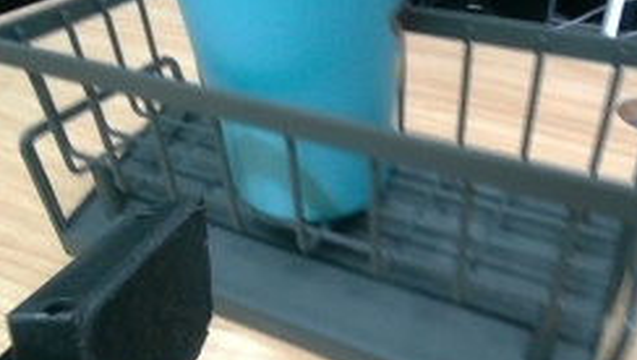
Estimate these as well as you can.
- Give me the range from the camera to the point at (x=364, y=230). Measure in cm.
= 22.7
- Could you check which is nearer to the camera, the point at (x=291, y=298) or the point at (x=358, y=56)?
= point at (x=358, y=56)
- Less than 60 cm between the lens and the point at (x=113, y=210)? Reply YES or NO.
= YES
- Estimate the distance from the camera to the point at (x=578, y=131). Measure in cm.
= 32.9
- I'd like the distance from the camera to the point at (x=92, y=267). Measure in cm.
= 7.3
